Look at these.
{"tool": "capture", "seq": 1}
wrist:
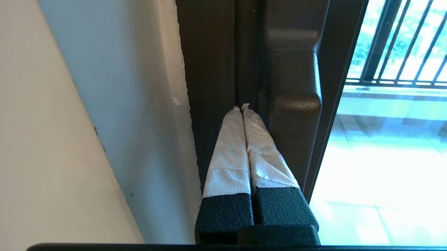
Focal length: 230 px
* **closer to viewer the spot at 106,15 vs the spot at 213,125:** The spot at 106,15.
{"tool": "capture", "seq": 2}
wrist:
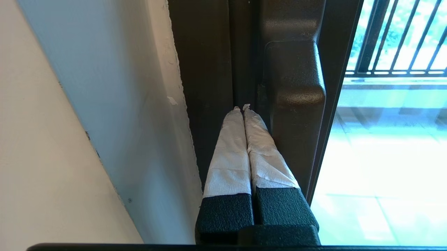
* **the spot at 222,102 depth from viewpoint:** 23.1 centimeters.
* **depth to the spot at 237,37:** 19.3 centimeters.
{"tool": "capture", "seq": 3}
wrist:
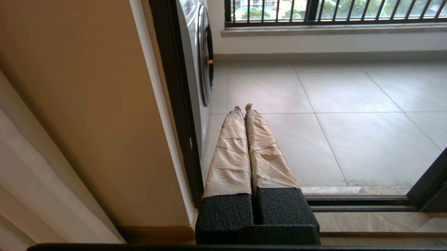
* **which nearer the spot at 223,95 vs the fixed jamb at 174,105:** The fixed jamb at 174,105.
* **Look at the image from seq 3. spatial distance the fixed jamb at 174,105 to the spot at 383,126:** 160.3 centimeters.
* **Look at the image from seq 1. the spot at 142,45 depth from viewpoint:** 17.6 centimeters.
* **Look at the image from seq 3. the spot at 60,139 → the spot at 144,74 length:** 50.1 centimeters.
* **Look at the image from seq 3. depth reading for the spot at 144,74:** 56.6 centimeters.
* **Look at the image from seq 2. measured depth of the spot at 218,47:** 19.9 centimeters.
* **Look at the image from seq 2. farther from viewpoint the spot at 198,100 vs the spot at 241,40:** The spot at 198,100.
